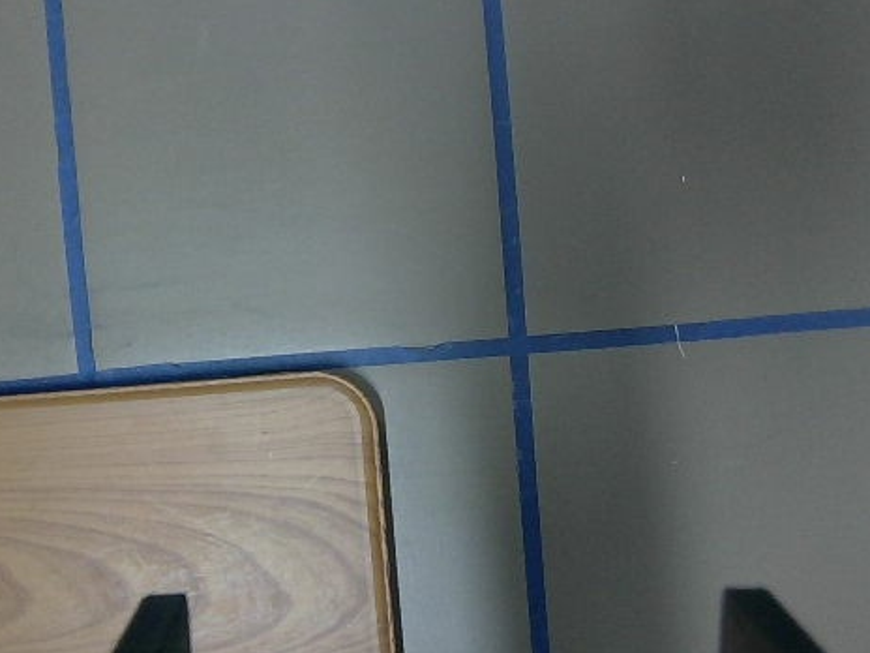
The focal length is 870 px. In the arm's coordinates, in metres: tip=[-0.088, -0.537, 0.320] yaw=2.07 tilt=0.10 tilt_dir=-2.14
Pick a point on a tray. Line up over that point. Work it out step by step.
Tray: at (8, 526)
Going straight down, the gripper lands at: (432, 388)
Offset right in the picture ≈ -0.243 m
Offset up in the picture ≈ -0.077 m
Picture right, in the arm's axes = (cos(yaw), sin(yaw)) = (cos(2.07), sin(2.07)) = (-0.479, 0.878)
Picture up, in the arm's axes = (-sin(yaw), cos(yaw)) = (-0.878, -0.479)
Move = offset right * picture right + offset up * picture up = -0.243 * (-0.479, 0.878) + (-0.077) * (-0.878, -0.479) = (0.184, -0.176) m
New position = tip + move = (-0.088, -0.537) + (0.184, -0.176) = (0.096, -0.713) m
Distance to move = sqrt(0.184^2 + (-0.176)^2) = 0.255 m
Lined up already (within 0.02 m)? 0.255 >= 0.02, so no
